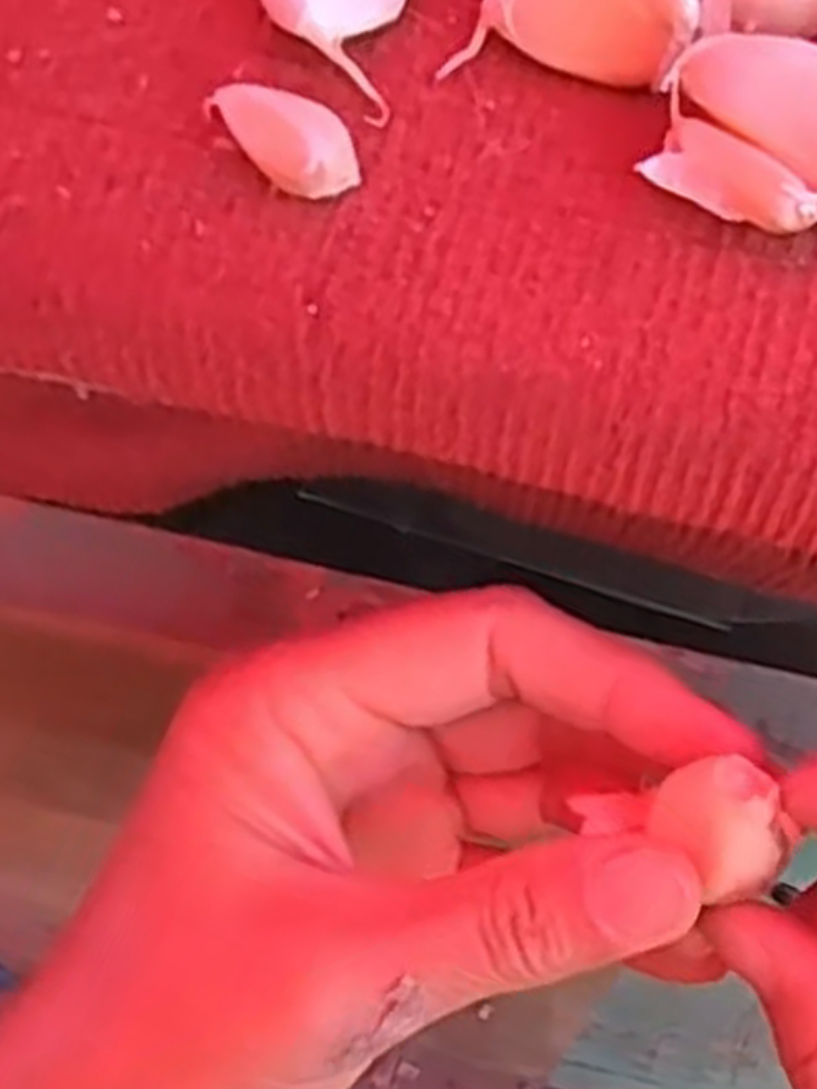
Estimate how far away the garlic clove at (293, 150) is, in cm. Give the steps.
Opposite edges: (237, 82), (335, 200)
Actual size ≈ 2.2 cm
Size in the image = sqrt((335 - 237)^2 + (200 - 82)^2) = 153 px
Focal length ≈ 1260 px
Distance = focal length * actual size / size in the image = 1260 * 2.2 / 153 = 18.1 cm
